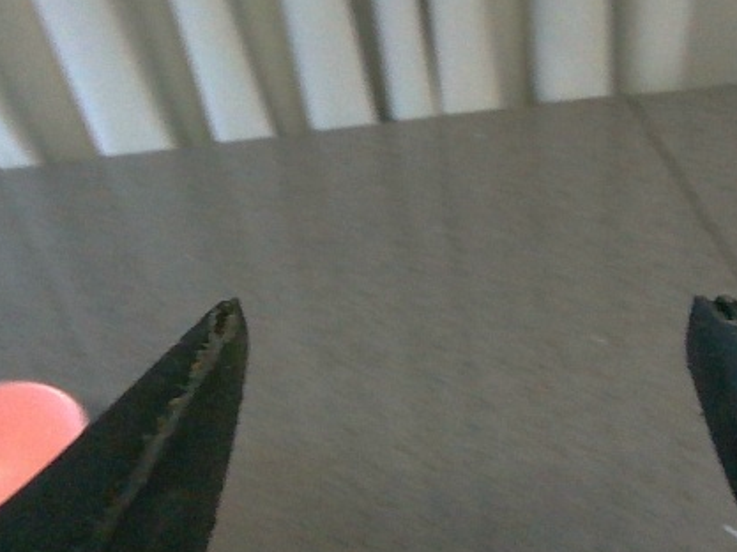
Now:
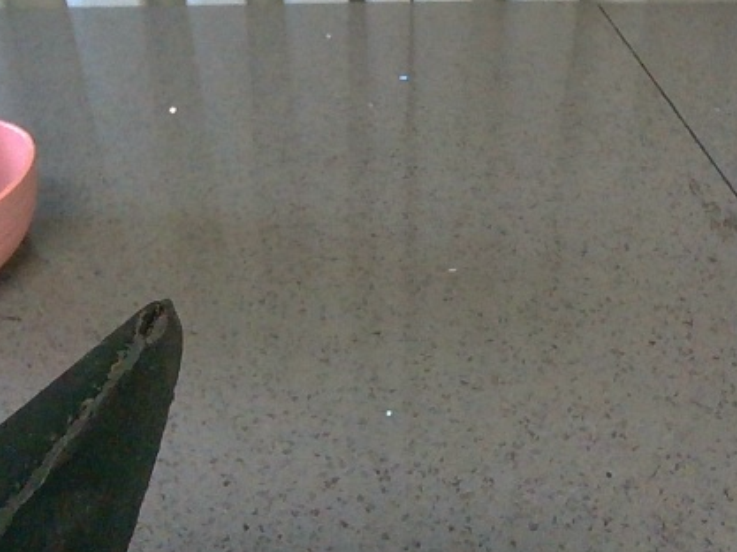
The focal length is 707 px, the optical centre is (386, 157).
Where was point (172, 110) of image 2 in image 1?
hidden
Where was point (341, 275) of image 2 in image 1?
[405, 527]
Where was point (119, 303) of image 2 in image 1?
out of view
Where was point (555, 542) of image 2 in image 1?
out of view
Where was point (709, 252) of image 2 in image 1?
out of view
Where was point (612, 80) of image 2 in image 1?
[655, 211]
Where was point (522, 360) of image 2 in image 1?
out of view
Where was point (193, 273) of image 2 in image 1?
[258, 534]
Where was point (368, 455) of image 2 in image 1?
out of view
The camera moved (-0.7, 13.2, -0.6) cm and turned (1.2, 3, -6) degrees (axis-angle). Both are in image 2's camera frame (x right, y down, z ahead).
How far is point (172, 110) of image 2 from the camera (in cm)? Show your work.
Same point in image 1: hidden, so can't triangulate
Depth by eye ≈ 51.4 cm
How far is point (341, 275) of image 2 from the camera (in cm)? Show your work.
Same point in image 1: (405, 527)
Lens distortion: small
Corrected for the turn = (405, 527) rotated by (-1.2, -3, 6) degrees = (328, 545)
Disparity in y = 545 − 275 = 270 px
Pixels from centre = 545 − 157 = 388 px
Depth = (focal length × move down − pixels from centre × move ahead) ÷ disparity = (707 × 13.2 − 388 × (-0.6)) ÷ 270 = (9332.4 − (-232.8)) ÷ 270 = 9565.2 ÷ 270 = 35.4 cm
